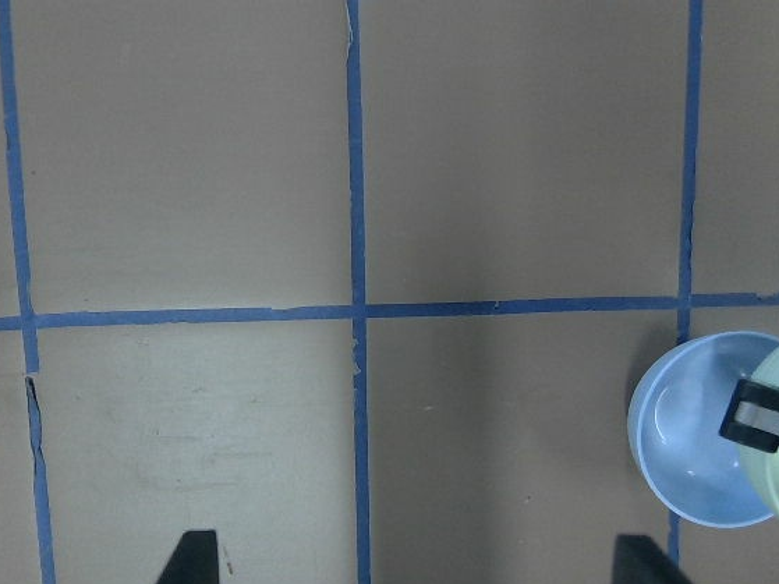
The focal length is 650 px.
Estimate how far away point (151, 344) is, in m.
0.478
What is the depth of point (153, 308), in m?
0.474
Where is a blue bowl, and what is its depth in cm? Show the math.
Position in the image: (690, 466)
Edge pixels: (696, 522), (708, 337)
Apparent size = √((708 - 696)² + (522 - 337)²) = 185 px
True size ≈ 12.8 cm
Depth = focal length · true size / apparent size = 650 · 12.8 / 185 = 45.0 cm
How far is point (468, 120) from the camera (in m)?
0.459
